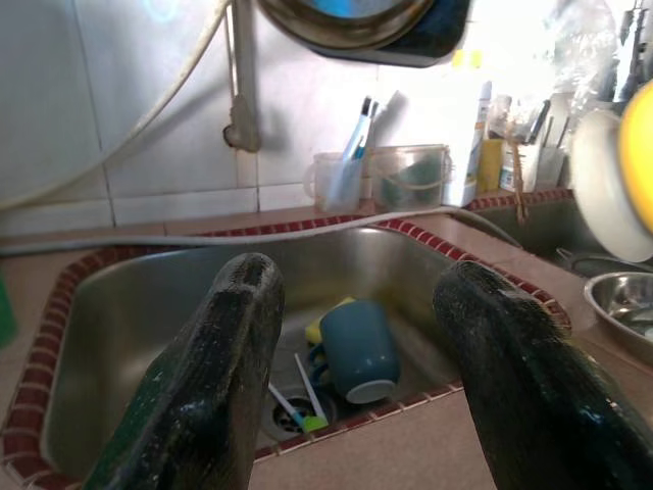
distance from the surface at 529,76 to the surface at 389,35?
a: 193mm b: 270mm
=> b
The surface at 529,76 vs the surface at 617,410: is the first one nearer the camera?
a: Yes b: No
=> b
Find which of the surface at 13,460 and the surface at 419,355 lies farther from the camera.
a: the surface at 419,355 b: the surface at 13,460
=> a
